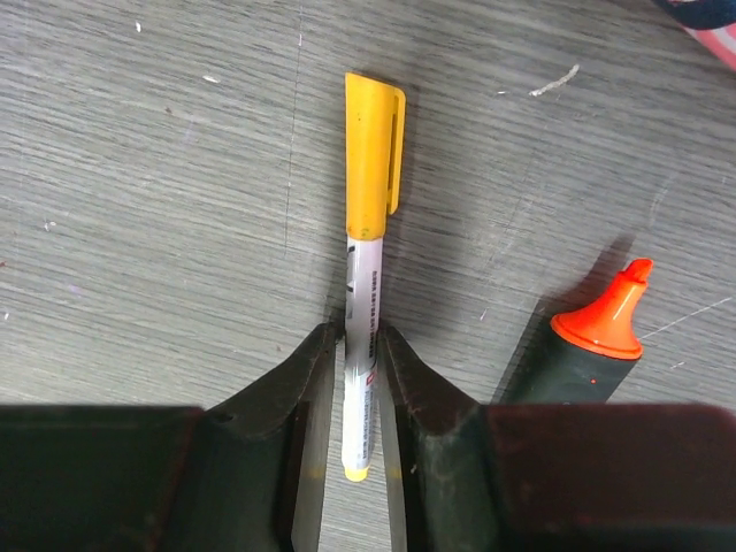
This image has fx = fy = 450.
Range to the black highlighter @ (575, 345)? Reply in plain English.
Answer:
The black highlighter @ (575, 345) has a depth from the camera of 0.126 m.
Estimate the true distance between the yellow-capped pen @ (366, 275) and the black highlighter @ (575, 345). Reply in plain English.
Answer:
As the crow flies, the yellow-capped pen @ (366, 275) to the black highlighter @ (575, 345) is 0.062 m.
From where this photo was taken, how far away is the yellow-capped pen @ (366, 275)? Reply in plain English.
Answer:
Relative to the camera, the yellow-capped pen @ (366, 275) sits at a depth of 0.132 m.
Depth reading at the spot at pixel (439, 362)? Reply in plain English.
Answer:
The camera is separated from the spot at pixel (439, 362) by 0.153 m.
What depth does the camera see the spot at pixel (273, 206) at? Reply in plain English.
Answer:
Seen from the camera, the spot at pixel (273, 206) lies at a depth of 0.134 m.
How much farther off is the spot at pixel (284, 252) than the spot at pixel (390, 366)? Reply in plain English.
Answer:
The range offset of the spot at pixel (284, 252) beyond the spot at pixel (390, 366) is 0.032 m.
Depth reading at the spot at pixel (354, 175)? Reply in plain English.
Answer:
The spot at pixel (354, 175) sits 0.117 m from the camera.
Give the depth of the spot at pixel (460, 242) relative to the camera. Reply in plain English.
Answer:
As far as I can tell, the spot at pixel (460, 242) is 0.132 m from the camera.
